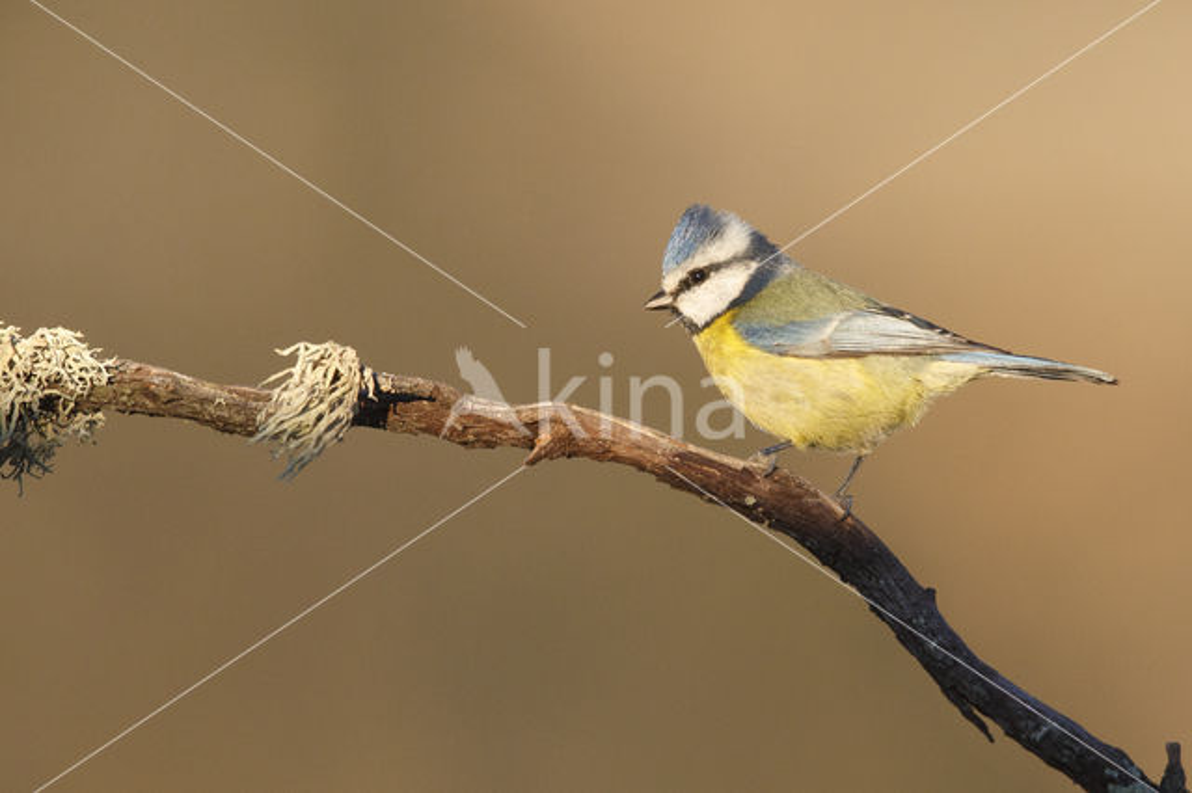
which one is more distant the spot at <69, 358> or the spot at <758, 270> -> The spot at <758, 270>
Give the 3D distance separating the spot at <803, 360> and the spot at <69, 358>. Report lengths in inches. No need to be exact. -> 7 in
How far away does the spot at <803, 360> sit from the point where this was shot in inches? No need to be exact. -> 15 in
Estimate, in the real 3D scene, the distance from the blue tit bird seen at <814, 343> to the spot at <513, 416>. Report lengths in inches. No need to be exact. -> 4 in
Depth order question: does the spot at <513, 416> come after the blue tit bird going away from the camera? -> No
